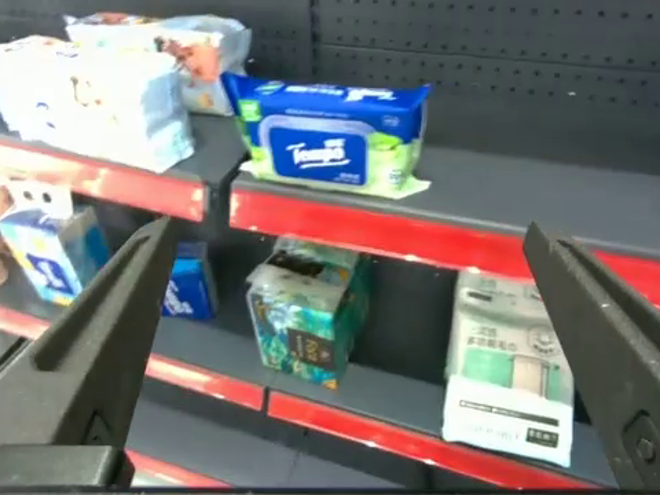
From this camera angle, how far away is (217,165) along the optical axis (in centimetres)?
48.4

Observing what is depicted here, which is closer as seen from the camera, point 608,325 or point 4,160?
point 608,325

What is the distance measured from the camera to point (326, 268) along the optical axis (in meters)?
0.643

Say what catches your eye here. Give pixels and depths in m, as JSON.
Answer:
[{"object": "blue tissue pack", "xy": [333, 131], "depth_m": 0.405}]

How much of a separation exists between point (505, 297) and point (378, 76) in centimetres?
38.7

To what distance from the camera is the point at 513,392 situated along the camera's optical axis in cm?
64.6

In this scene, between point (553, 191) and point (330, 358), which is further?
point (330, 358)

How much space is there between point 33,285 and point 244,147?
21.69 inches

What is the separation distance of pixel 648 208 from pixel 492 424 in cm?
35.7

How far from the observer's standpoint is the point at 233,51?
21.25 inches

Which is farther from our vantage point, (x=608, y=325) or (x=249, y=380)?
(x=249, y=380)

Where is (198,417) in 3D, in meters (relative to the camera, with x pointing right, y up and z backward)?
(-0.292, -0.377, -0.996)

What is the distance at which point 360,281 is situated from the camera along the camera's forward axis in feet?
2.313

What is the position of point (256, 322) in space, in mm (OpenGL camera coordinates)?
(-108, -110, -663)

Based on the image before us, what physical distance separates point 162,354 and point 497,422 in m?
0.528

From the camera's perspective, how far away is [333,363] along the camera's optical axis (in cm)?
66.2

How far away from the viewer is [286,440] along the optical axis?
38.22 inches

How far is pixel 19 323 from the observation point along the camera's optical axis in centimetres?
80.5
